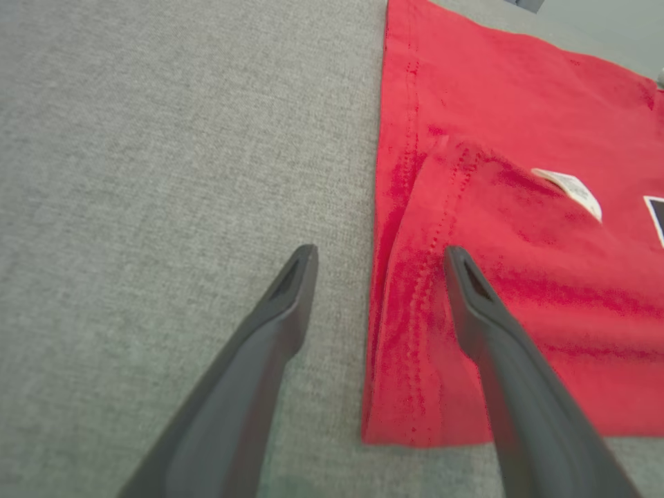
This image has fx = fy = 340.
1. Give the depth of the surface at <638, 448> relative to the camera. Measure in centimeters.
Roughly 10.2 centimeters.
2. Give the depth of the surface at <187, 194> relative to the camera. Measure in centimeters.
Roughly 11.6 centimeters.
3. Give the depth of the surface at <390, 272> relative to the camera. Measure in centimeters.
Roughly 10.9 centimeters.
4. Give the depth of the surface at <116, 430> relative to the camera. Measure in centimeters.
Roughly 8.8 centimeters.
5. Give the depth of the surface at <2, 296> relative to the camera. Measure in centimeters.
Roughly 9.5 centimeters.
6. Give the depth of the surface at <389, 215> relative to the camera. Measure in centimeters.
Roughly 12.2 centimeters.
